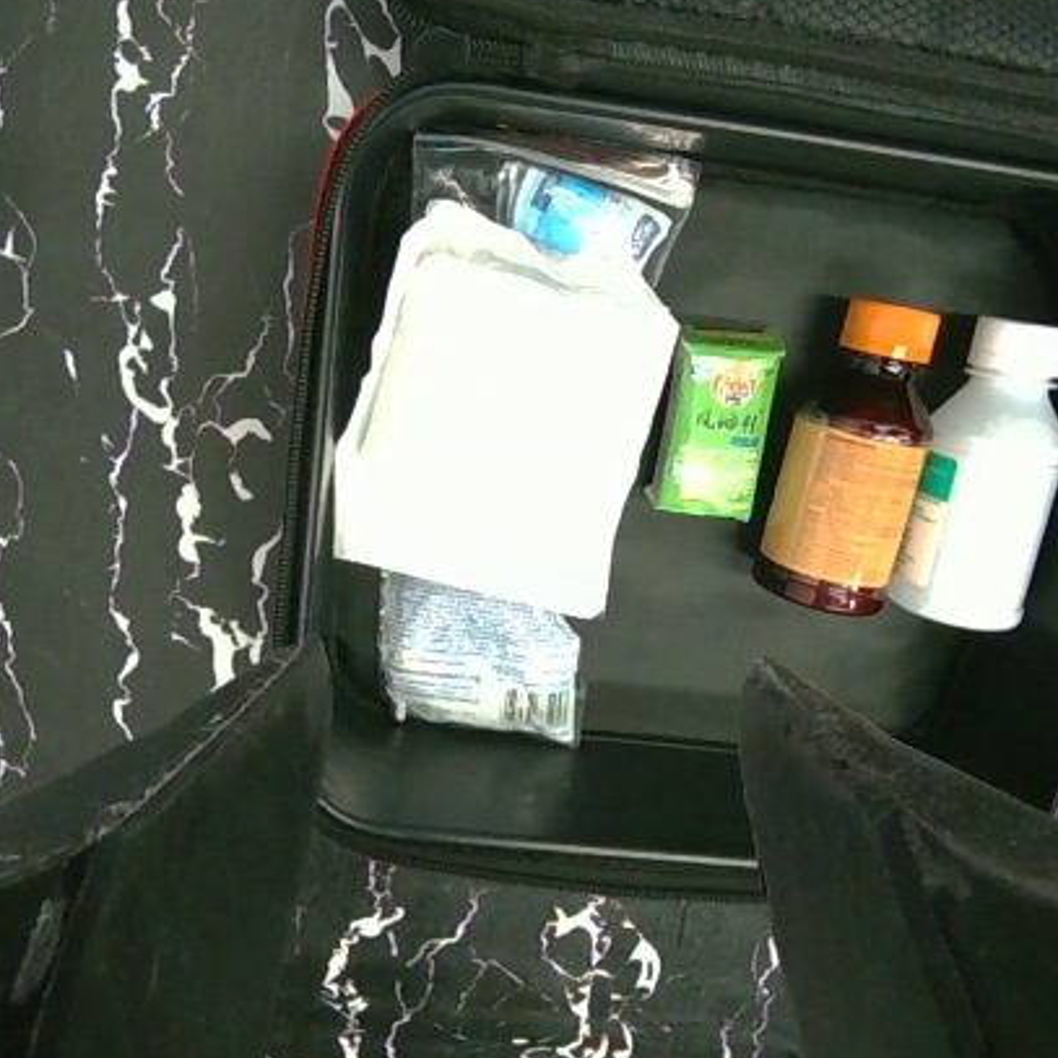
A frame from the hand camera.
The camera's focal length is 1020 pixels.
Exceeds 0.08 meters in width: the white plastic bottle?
No

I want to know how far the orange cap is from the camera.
0.316 meters

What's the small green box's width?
0.036 meters

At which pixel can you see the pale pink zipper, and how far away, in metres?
Not in the image

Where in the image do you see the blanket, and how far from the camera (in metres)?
Not found

